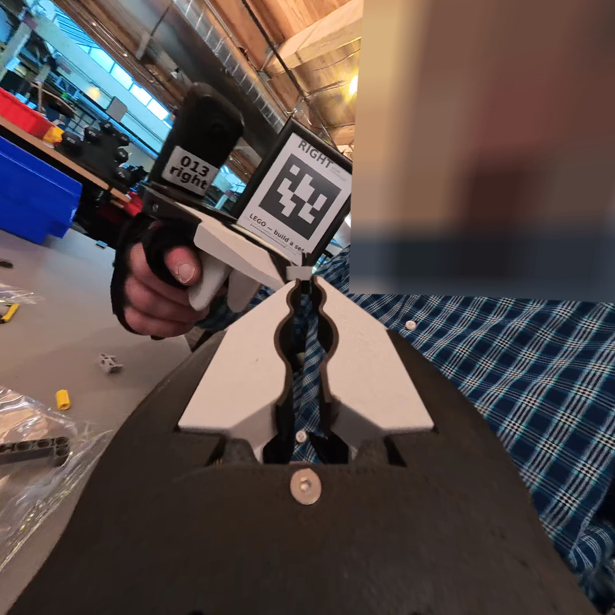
I need to know: is the spot at pixel (22, 329) nearer the camera than the spot at pixel (43, 447) is? Return a boolean. False
Measure how far the spot at pixel (22, 329) and the spot at pixel (121, 173) are from each other. No need to be exact. Around 169 cm
What's the camera's distance to the spot at pixel (341, 231)? No need to be exact. Around 436 cm
